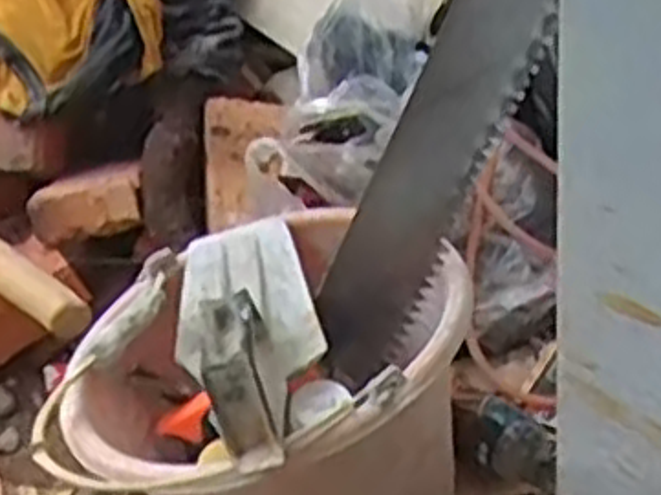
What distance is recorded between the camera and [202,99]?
112.6cm

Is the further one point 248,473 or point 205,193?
point 205,193

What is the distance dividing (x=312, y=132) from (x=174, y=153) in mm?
178

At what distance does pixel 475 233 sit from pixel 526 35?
30.1 cm

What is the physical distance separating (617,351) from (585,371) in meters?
0.029

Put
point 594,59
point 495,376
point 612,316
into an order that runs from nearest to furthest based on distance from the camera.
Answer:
point 594,59 → point 612,316 → point 495,376

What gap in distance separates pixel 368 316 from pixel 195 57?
17.85 inches

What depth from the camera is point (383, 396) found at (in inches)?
25.37

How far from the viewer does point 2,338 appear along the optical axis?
102.7cm

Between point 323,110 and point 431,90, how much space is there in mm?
249

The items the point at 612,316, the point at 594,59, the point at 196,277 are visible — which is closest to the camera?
the point at 594,59

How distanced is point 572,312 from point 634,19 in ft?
0.605

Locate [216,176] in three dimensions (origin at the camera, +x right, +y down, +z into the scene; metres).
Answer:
(-0.109, -0.069, 1.090)

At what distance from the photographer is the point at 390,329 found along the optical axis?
2.530 ft

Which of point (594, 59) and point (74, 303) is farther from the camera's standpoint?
point (74, 303)

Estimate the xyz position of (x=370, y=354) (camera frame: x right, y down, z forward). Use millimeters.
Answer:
(29, 77, 776)

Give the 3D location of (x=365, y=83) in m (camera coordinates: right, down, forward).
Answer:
(0.033, -0.150, 1.001)

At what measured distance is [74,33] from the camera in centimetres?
107.9

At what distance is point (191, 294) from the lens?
786 mm

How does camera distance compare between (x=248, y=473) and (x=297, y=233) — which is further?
(x=297, y=233)

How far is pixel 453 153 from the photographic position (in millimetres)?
716

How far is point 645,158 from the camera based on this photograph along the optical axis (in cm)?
53.0

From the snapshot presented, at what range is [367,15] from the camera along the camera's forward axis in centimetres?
101.7
